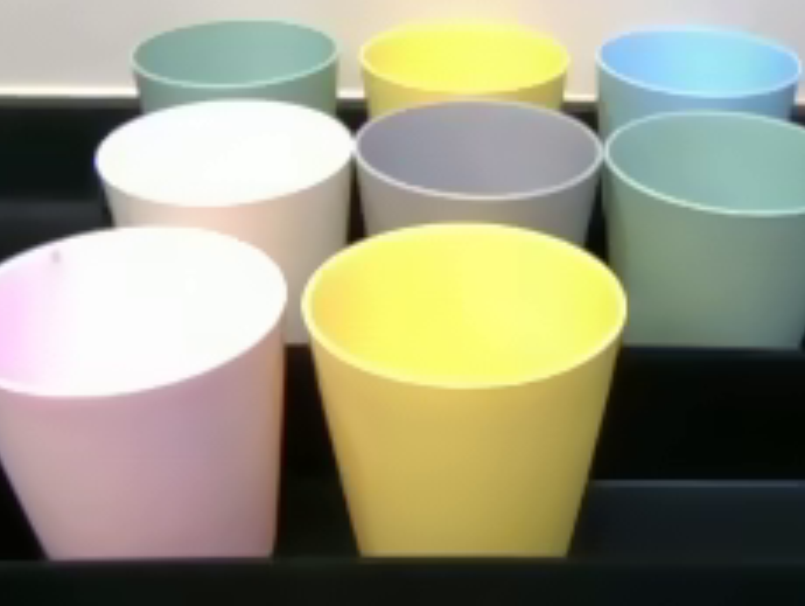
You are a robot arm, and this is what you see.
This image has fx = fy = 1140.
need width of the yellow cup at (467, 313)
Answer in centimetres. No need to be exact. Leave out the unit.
6
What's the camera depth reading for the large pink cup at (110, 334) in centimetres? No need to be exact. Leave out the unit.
28
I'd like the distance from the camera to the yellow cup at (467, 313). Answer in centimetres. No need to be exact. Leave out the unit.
29
